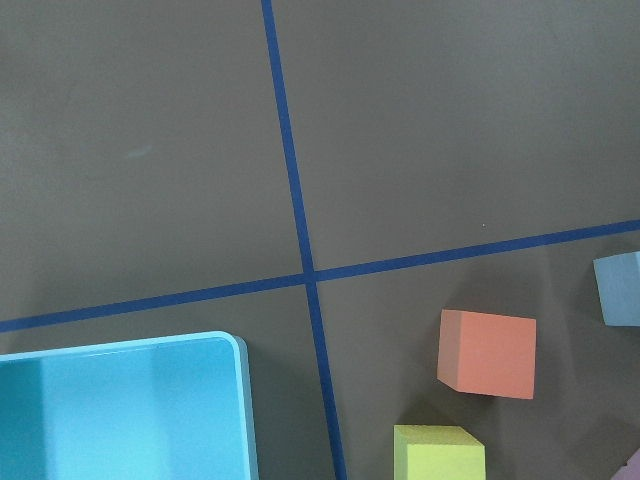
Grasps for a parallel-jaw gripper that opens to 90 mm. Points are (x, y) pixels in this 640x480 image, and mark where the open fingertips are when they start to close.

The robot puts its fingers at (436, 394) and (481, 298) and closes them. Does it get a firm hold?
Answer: Yes

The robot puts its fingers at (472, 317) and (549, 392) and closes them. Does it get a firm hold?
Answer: No

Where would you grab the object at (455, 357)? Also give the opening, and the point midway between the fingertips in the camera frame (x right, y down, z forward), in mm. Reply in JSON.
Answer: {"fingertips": [[477, 303], [479, 397]], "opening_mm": 78, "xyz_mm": [133, 91, 392]}

